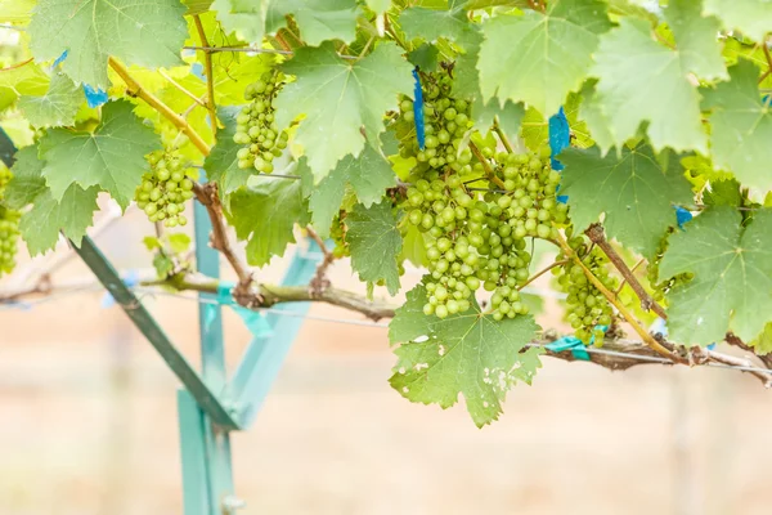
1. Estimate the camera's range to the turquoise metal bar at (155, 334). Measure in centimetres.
168.4
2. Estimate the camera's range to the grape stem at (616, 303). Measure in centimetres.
129.0
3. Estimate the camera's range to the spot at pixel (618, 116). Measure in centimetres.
103.1
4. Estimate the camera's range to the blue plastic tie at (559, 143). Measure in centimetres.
120.8
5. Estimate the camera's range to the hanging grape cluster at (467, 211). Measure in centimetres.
123.2
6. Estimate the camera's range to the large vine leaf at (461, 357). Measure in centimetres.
126.1
